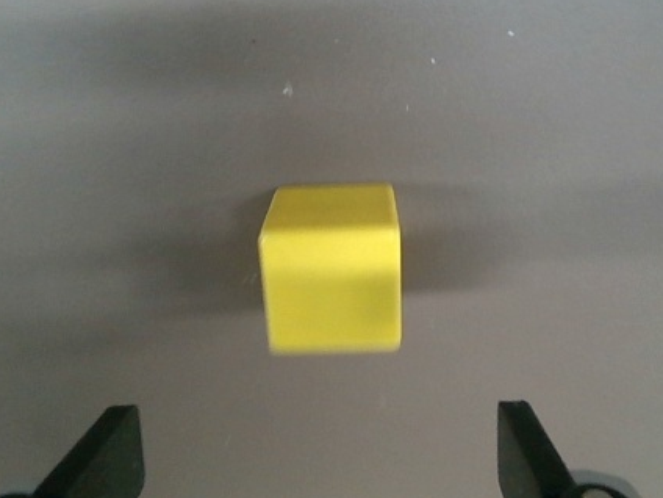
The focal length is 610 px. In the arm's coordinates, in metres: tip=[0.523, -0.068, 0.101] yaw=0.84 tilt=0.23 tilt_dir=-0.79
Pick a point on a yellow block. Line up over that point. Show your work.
Yellow block: at (330, 240)
Where the gripper would land: (331, 306)
Error right in the image ~ 0.000 m
Error up in the image ~ 0.025 m
Image right, in the arm's axes = (cos(yaw), sin(yaw)) = (cos(0.84), sin(0.84)) = (0.667, 0.745)
Image up, in the arm's axes = (-sin(yaw), cos(yaw)) = (-0.745, 0.667)
Move = error right * image right + error up * image up = 0.000 * (0.667, 0.745) + 0.025 * (-0.745, 0.667) = (-0.019, 0.017) m
Goal = tip + move = (0.523, -0.068) + (-0.019, 0.017) = (0.504, -0.051) m
Length of the move = sqrt((-0.019)**2 + 0.017**2) = 0.025 m
Already lined up (within 0.02 m)? 0.025 >= 0.02, so no
